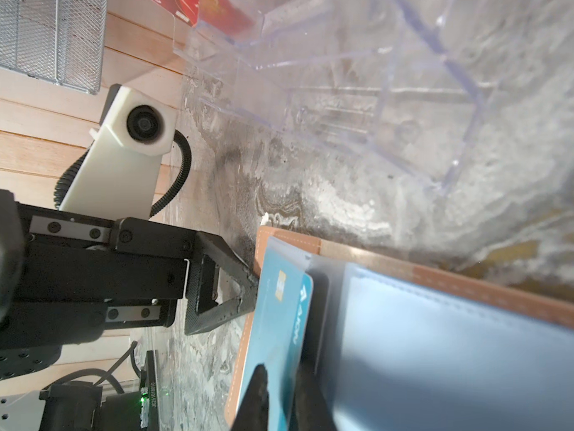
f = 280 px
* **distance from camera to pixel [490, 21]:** 6.8 cm
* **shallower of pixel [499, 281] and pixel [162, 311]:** pixel [499, 281]
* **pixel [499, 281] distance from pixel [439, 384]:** 2.5 cm
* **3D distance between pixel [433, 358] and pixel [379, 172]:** 5.3 cm
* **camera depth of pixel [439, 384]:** 6.1 cm
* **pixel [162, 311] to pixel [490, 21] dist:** 20.5 cm
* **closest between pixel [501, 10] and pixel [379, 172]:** pixel [501, 10]
